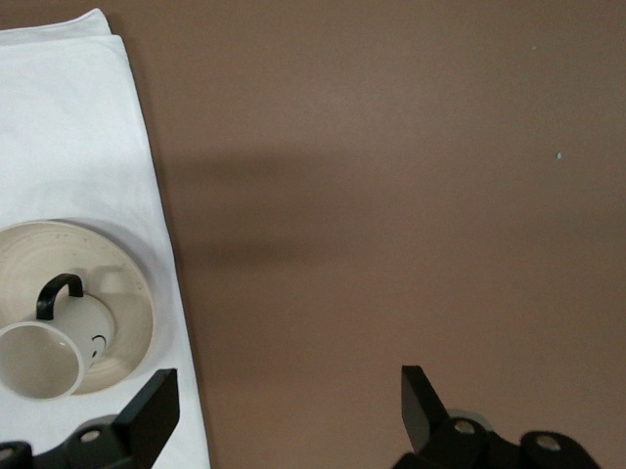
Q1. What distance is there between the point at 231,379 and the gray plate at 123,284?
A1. Roughly 7.4 inches in a straight line.

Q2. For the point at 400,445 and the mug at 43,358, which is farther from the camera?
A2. I'd go with the point at 400,445.

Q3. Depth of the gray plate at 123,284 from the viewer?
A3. It's 18.2 inches away.

